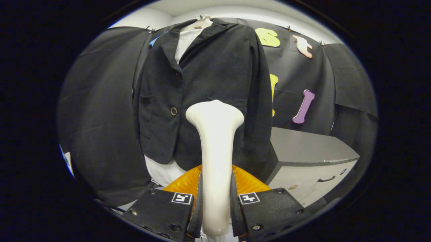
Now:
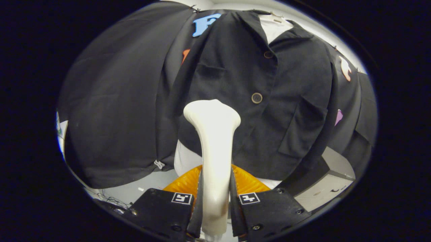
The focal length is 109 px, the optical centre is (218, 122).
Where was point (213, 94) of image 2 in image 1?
[150, 116]
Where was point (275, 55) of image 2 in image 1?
[180, 71]
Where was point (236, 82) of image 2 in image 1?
[160, 103]
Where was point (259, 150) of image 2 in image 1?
[191, 153]
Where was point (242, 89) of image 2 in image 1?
[165, 107]
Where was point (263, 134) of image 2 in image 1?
[188, 139]
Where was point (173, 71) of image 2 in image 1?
hidden
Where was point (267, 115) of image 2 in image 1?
[185, 123]
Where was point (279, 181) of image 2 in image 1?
hidden
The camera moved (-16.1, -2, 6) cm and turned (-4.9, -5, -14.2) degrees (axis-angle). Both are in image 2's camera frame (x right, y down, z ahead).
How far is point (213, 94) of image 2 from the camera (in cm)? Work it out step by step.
Match in image 1: (150, 116)
Lens distortion: too large to triangulate
Depth ~ 24.6 cm
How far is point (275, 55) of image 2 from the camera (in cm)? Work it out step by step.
Match in image 1: (180, 71)
Lens distortion: too large to triangulate
Depth ~ 17.0 cm
